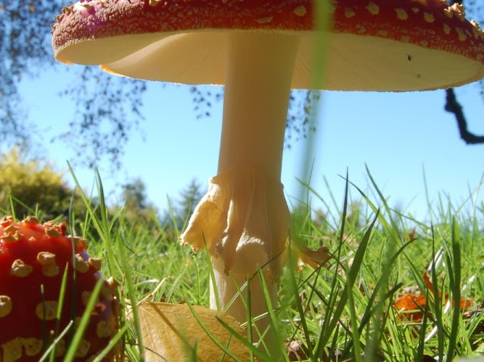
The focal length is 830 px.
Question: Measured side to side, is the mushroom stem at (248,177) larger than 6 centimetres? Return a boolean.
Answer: false

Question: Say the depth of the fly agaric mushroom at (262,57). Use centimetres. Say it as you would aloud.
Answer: thirty-one centimetres

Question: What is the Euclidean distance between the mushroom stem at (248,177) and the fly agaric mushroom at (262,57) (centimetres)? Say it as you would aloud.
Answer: four centimetres

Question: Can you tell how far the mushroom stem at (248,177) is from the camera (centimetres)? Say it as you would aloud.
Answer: thirty-one centimetres

